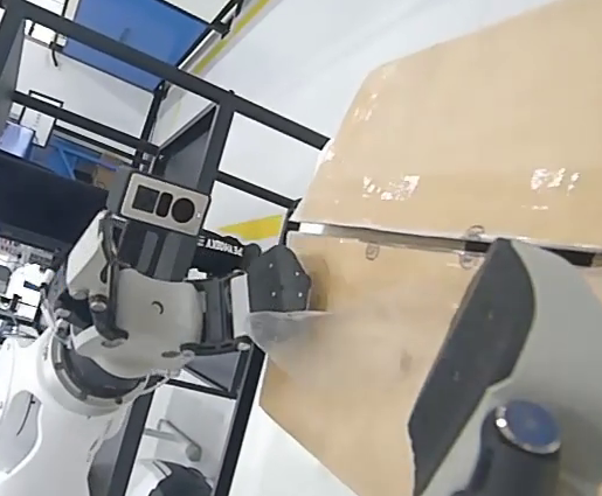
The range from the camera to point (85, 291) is 0.269 m.
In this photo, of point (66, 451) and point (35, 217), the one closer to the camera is point (66, 451).
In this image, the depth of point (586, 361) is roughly 0.087 m.
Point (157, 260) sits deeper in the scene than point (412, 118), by 0.066 m.
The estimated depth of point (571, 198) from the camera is 0.212 m.
